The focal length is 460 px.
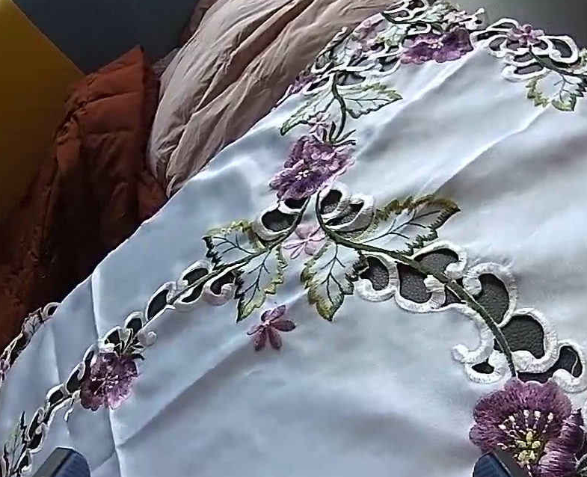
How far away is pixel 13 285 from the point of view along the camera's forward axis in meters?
0.628

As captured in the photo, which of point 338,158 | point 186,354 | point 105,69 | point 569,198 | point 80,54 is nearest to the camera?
point 569,198

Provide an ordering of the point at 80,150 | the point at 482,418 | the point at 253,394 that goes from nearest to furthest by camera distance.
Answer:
the point at 482,418, the point at 253,394, the point at 80,150

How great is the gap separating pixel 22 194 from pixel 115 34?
1.189 ft

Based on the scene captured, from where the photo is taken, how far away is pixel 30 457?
296mm

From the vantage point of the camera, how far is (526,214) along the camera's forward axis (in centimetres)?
20.6

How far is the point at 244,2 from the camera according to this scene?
54.6 cm

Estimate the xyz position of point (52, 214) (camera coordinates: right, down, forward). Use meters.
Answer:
(-0.353, -0.046, 0.614)

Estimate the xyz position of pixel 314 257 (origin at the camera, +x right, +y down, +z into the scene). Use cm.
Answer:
(1.2, 1.1, 26.5)

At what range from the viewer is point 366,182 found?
280mm

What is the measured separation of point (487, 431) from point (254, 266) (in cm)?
17.4

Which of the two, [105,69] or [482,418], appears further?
[105,69]

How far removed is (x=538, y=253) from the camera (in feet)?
0.625

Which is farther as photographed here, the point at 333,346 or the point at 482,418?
the point at 333,346

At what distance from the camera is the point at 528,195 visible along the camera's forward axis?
0.212 metres

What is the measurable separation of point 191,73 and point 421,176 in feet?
1.307

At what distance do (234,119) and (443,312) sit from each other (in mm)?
347

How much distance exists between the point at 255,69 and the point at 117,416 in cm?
37.6

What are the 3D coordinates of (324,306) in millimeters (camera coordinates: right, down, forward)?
(16, 36, 240)

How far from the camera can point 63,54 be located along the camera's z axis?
0.742 m

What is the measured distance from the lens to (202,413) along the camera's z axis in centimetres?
23.9

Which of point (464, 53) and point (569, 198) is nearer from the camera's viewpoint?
point (569, 198)

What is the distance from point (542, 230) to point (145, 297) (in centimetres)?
27.5
